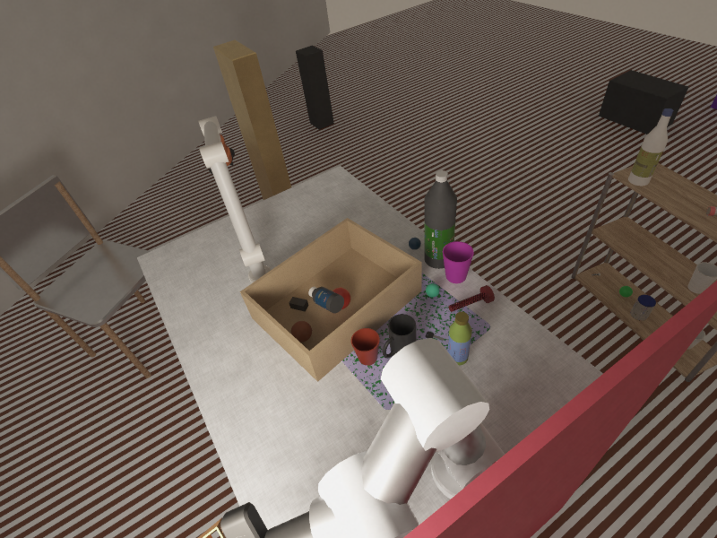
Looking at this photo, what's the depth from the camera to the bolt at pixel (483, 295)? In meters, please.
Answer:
1.18 meters
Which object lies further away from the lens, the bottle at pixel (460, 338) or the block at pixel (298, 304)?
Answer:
the block
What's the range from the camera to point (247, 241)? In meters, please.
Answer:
1.24 meters
